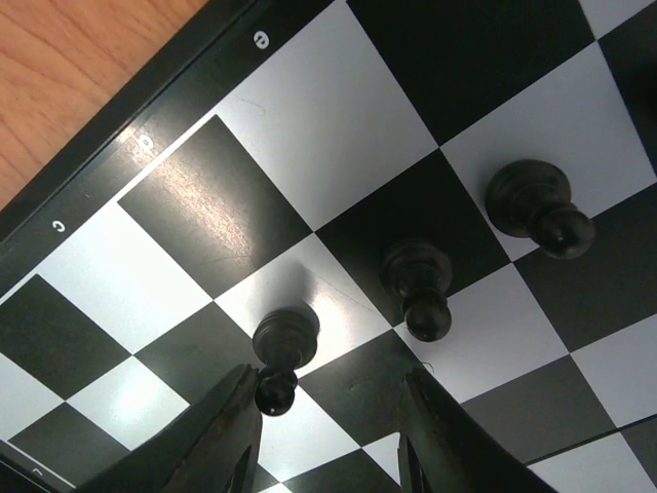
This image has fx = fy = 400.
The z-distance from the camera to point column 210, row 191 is 0.086m.
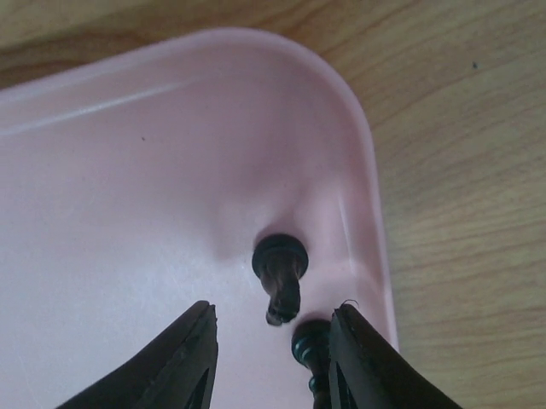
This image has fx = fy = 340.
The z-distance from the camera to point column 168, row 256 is 0.109m.
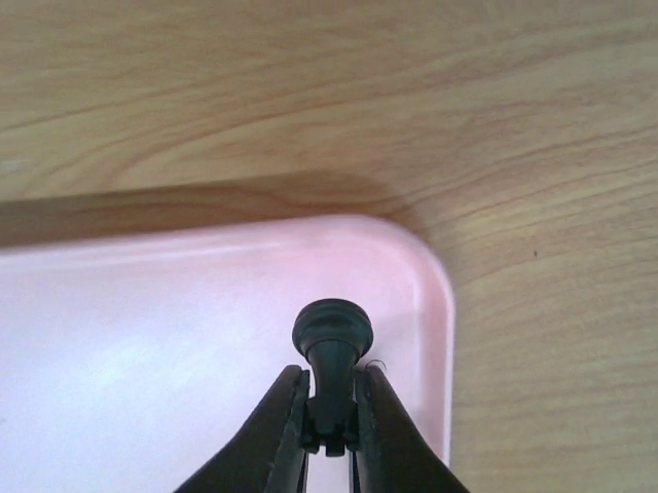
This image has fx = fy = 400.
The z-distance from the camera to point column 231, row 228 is 0.120m.
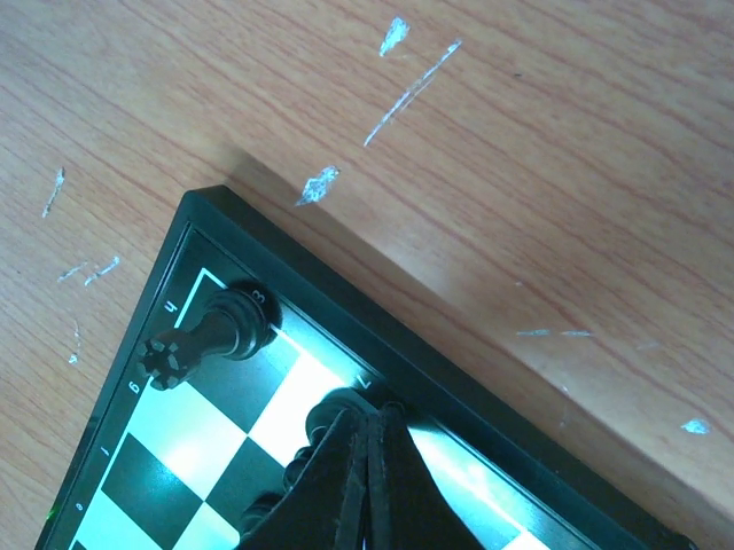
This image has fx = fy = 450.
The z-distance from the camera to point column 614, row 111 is 0.087m.
